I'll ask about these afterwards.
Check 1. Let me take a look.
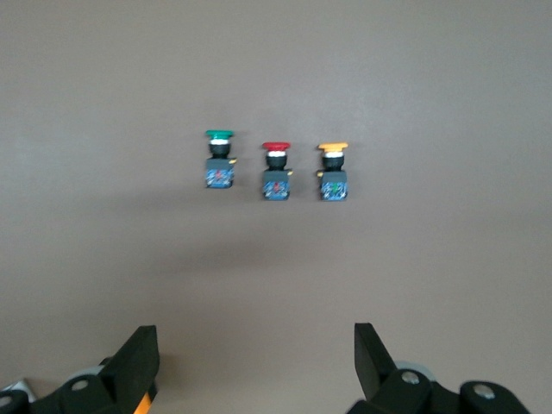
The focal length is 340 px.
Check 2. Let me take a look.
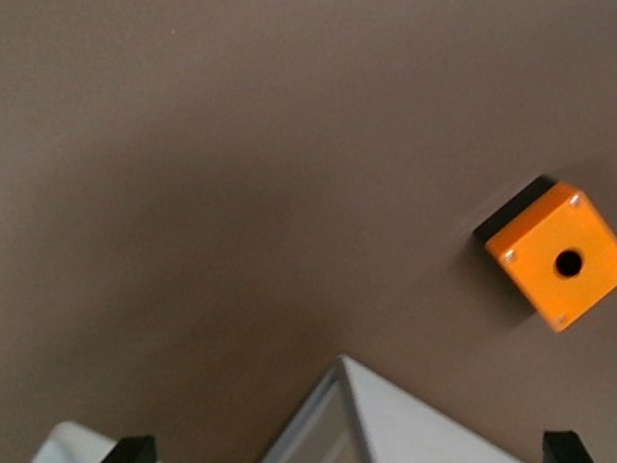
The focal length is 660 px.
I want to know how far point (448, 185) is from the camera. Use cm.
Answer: 48.4
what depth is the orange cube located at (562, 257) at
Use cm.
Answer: 45.0
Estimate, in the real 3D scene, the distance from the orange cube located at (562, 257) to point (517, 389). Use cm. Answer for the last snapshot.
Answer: 14.3
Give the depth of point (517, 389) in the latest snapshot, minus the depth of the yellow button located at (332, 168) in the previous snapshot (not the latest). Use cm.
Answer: 7.8
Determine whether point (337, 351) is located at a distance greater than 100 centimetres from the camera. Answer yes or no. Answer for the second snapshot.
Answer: no
